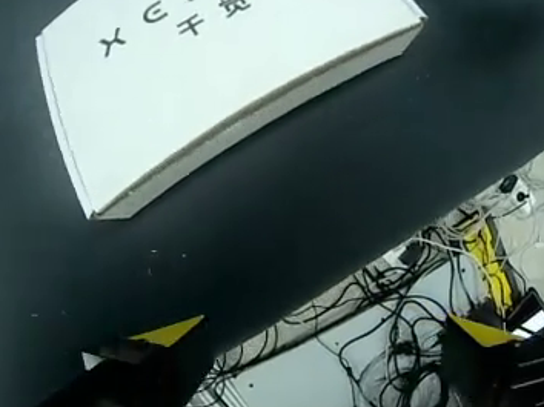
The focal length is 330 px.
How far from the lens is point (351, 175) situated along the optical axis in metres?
0.175

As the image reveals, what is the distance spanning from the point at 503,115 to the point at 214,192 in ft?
0.635

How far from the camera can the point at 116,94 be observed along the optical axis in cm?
14.0

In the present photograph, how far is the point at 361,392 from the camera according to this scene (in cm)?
79.2

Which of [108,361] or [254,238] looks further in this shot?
[254,238]

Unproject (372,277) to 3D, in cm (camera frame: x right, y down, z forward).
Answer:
(27.3, 20.4, 84.2)

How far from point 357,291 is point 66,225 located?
2.595 ft

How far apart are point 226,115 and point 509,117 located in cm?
18.4

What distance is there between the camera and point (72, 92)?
0.468 feet

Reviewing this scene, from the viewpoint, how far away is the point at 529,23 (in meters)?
0.174

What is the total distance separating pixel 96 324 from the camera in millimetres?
179

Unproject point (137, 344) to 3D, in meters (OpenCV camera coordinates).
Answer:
(-0.041, 0.040, 0.083)

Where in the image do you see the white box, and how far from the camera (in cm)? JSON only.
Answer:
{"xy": [220, 46], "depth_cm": 13.9}

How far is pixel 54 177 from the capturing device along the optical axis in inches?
7.37

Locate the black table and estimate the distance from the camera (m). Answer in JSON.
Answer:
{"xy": [497, 62], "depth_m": 0.174}

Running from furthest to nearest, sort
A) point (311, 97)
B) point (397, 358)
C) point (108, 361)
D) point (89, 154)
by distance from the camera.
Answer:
1. point (397, 358)
2. point (311, 97)
3. point (89, 154)
4. point (108, 361)

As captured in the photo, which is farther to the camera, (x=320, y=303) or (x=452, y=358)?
(x=320, y=303)

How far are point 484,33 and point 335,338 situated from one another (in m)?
0.815

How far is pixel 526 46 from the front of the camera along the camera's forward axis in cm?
17.3
